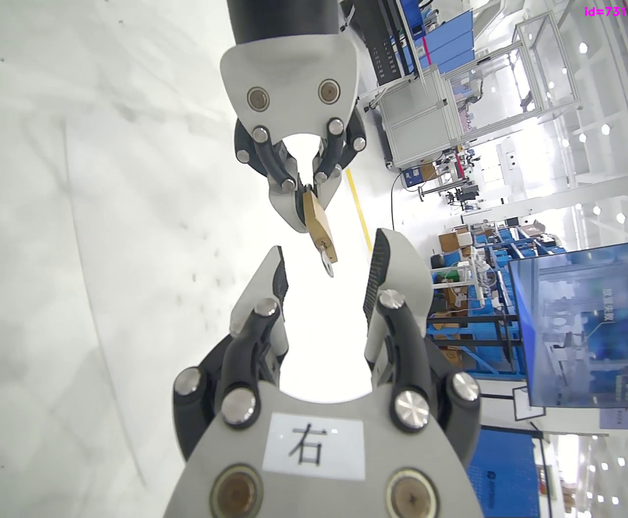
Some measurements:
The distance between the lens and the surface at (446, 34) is 526 centimetres.
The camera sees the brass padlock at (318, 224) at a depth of 16 centimetres.
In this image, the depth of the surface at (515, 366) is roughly 222 centimetres.
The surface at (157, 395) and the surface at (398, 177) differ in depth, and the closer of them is the surface at (157, 395).
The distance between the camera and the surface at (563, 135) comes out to 455 centimetres.
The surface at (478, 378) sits 246 centimetres from the camera.
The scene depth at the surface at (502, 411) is 245 centimetres.
